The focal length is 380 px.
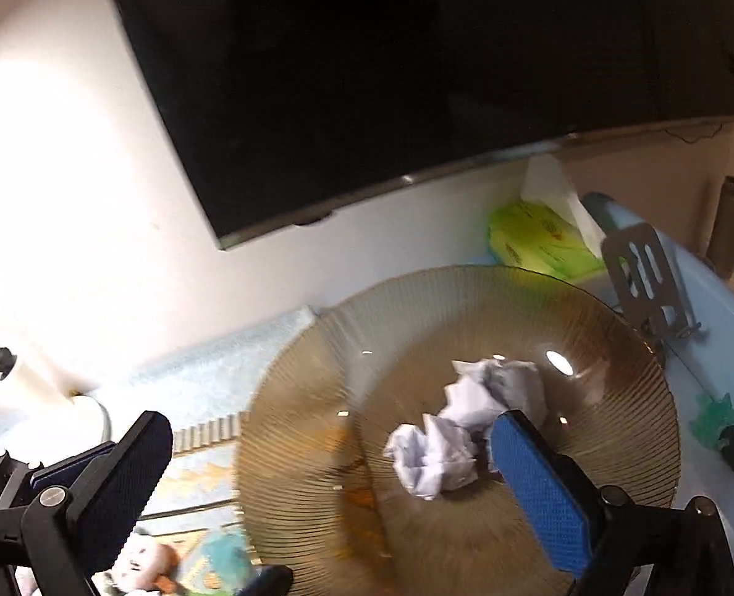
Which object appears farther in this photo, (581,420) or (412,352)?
(412,352)

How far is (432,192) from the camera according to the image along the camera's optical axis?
13.99 inches

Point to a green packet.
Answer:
[535,238]

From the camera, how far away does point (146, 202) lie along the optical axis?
0.288 m

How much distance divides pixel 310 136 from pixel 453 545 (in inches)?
10.23

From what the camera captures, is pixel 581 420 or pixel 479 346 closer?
pixel 581 420

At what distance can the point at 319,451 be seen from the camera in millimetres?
250

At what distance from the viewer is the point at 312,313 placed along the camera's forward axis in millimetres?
385

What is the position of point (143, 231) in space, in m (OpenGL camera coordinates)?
(-0.202, 0.062, -0.301)

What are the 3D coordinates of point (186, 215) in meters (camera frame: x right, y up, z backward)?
(-0.159, 0.074, -0.307)

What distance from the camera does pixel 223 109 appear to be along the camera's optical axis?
17.3cm

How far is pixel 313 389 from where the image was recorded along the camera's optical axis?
0.885ft

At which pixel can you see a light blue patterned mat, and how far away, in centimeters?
(202, 478), 27.4 centimeters

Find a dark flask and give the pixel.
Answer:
(730, 225)

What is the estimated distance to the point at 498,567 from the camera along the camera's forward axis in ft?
0.596

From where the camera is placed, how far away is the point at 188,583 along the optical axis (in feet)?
0.661

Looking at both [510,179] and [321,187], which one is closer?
[321,187]

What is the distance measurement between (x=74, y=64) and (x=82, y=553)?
33.5 centimetres

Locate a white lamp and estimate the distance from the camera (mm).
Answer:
(35, 386), 284 mm

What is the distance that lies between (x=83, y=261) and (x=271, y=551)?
1.024 feet

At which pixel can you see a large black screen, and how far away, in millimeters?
[418,40], 173 millimeters

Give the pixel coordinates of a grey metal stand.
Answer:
(647, 281)

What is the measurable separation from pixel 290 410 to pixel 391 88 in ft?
0.704
